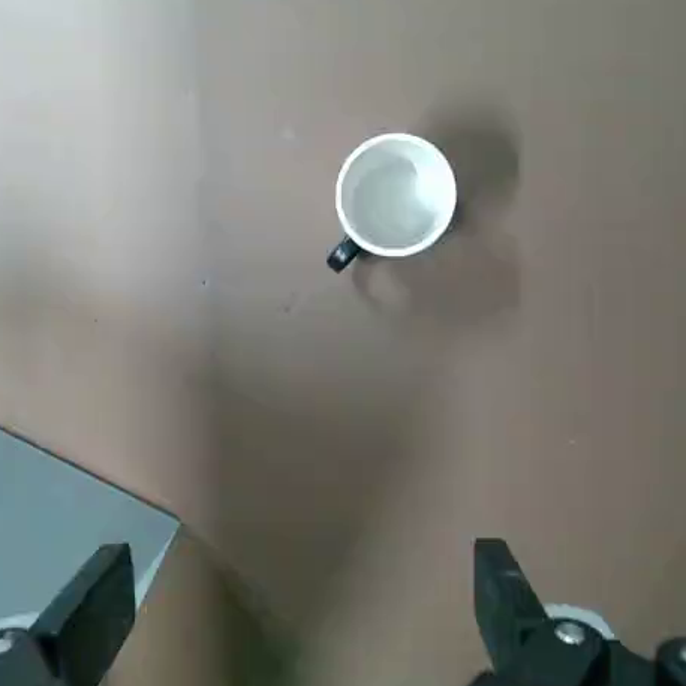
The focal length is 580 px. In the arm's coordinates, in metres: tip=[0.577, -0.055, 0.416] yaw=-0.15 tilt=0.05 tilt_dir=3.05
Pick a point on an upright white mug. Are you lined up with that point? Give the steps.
Upright white mug: at (397, 195)
Where the gripper would land: (352, 348)
Offset right in the image ≈ 0.042 m
Offset up in the image ≈ 0.144 m
Image right, in the arm's axes = (cos(yaw), sin(yaw)) = (cos(-0.15), sin(-0.15)) = (0.989, -0.149)
Image up, in the arm's axes = (-sin(yaw), cos(yaw)) = (0.149, 0.989)
Move = offset right · image right + offset up · image up = 0.042 · (0.989, -0.149) + 0.144 · (0.149, 0.989) = (0.063, 0.136) m
Target = tip + move = (0.577, -0.055) + (0.063, 0.136) = (0.640, 0.081) m
Distance to move = √(0.063² + 0.136²) = 0.150 m
Lined up (within 0.02 m)? 0.150 ≥ 0.02, so no
